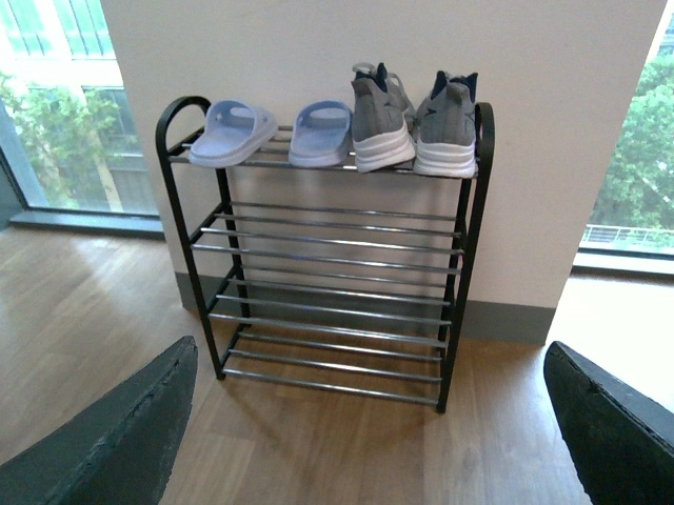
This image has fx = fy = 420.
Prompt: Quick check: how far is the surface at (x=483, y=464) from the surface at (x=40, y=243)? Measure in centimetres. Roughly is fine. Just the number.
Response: 158

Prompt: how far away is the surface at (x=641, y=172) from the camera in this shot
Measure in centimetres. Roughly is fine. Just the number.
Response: 115

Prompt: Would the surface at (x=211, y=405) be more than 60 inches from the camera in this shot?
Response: No.

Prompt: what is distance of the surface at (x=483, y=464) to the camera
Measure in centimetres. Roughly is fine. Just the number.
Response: 77

